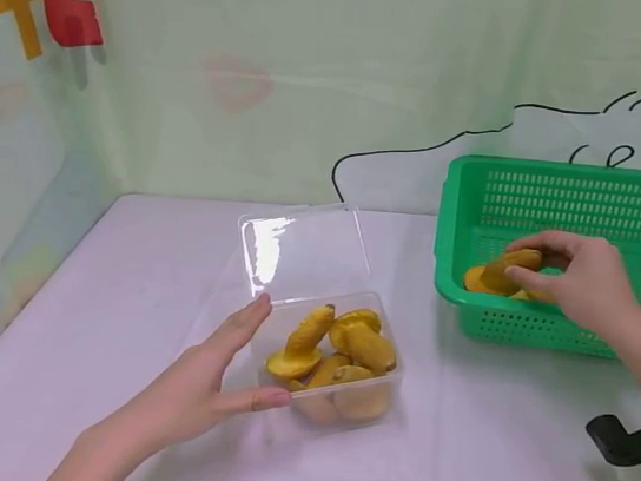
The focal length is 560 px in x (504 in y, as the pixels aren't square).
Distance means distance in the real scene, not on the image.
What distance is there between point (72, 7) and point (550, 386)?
2.190ft

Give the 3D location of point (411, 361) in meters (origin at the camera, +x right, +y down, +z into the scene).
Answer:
(0.092, 0.134, 0.579)

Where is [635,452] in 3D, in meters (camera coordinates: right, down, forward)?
(0.225, 0.166, 0.406)

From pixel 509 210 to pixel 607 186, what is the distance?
0.121m

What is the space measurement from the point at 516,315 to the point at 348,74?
1.127 ft

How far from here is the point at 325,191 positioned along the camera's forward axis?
764 mm

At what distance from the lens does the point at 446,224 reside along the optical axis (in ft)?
1.906

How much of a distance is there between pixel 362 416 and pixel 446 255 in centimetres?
17.9

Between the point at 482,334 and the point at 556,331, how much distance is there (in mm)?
70

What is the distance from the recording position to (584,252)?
1.432ft

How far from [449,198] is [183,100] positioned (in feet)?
1.150

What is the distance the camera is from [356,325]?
54.1cm

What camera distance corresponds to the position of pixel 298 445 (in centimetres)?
51.5

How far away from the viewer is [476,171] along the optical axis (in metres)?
0.666

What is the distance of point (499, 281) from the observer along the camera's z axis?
0.525 meters

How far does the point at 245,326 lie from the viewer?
1.596 ft

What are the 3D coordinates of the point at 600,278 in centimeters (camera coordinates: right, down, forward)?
(21.4, 3.2, 42.3)

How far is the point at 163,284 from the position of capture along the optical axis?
2.215 feet
